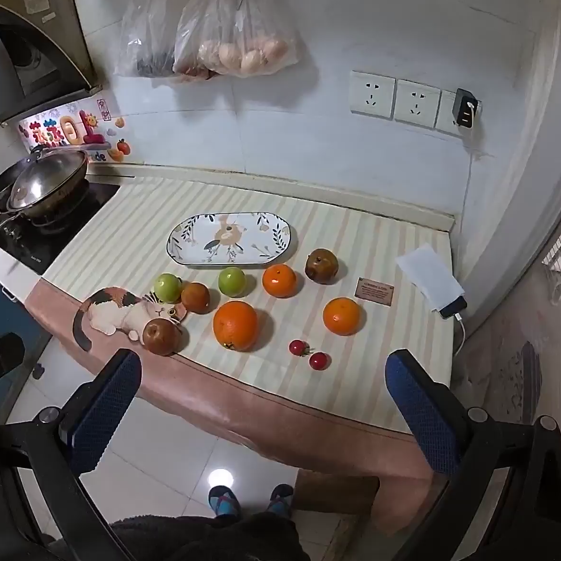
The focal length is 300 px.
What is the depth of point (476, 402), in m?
0.613
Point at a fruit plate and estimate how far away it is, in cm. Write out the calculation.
Pixel: (245, 239)
Edge pixels: (167, 240), (290, 238)
Span in the image = √((290 - 167)² + (240 - 238)²) = 123 px
Physical span ≈ 27.8 cm
Distance from the camera = focal length · physical span / span in the image = 300 · 27.8 / 123 = 67.8 cm
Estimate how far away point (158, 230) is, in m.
0.722
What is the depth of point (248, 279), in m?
0.595
